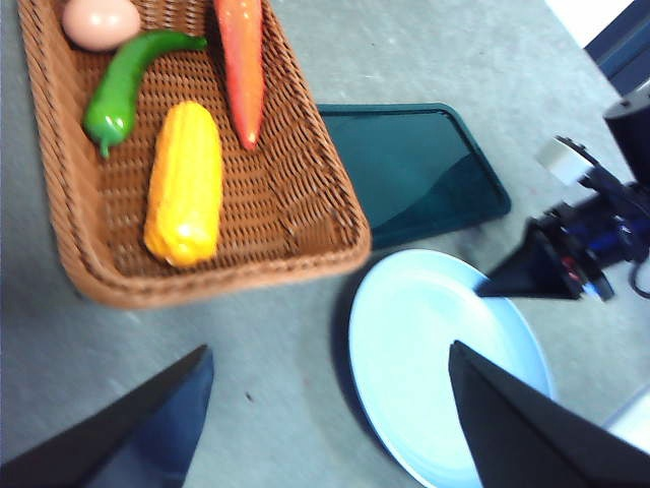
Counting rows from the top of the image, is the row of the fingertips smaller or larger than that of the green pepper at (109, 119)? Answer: larger
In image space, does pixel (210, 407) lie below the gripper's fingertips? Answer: yes
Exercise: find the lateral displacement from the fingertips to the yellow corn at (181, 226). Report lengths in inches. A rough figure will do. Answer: left: 4 inches
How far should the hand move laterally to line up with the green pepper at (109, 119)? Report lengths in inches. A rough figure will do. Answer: left: 6 inches
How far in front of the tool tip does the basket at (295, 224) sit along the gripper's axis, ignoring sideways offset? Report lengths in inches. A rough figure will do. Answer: ~10 inches
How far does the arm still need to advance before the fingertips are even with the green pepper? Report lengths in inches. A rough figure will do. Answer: ~9 inches
